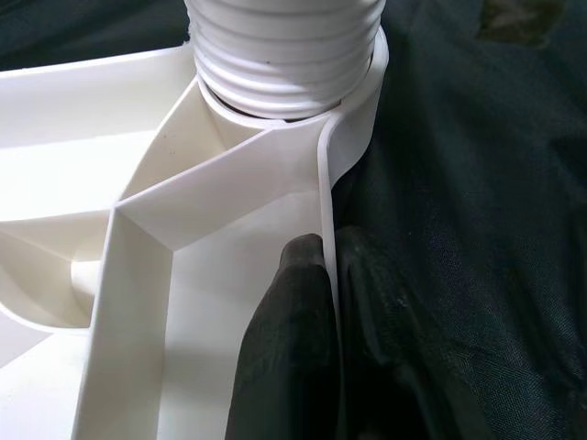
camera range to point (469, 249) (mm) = 125
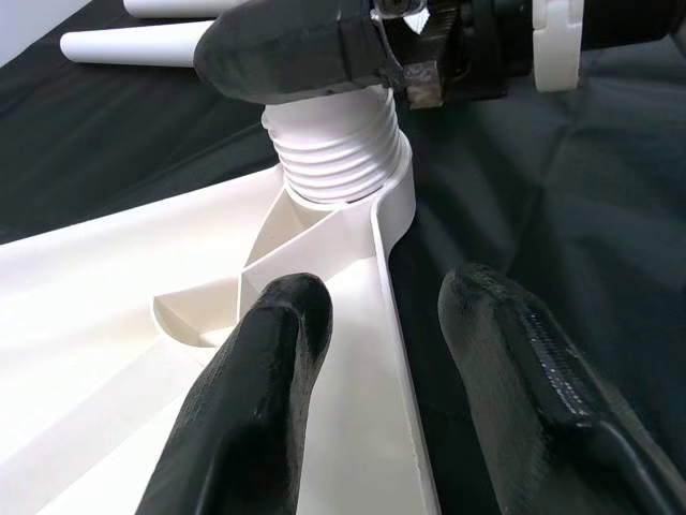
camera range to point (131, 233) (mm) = 207
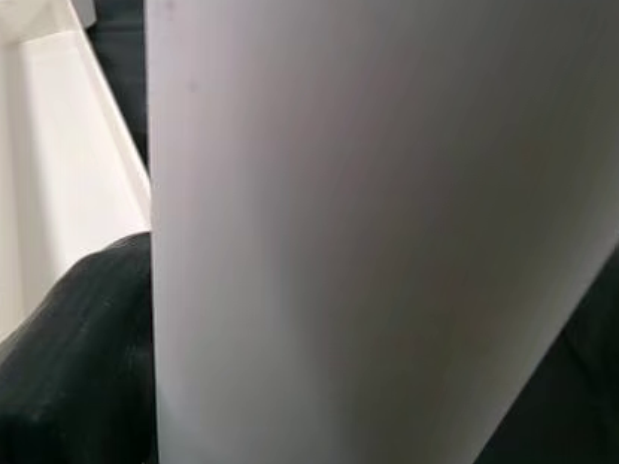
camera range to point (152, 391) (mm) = 66
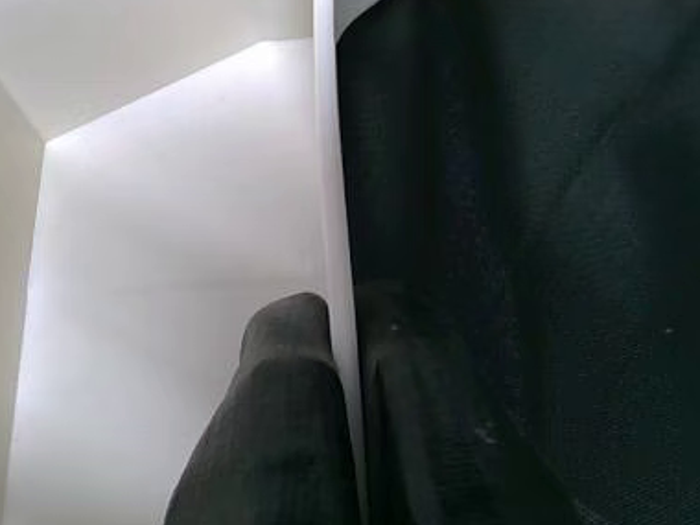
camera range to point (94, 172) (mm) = 142
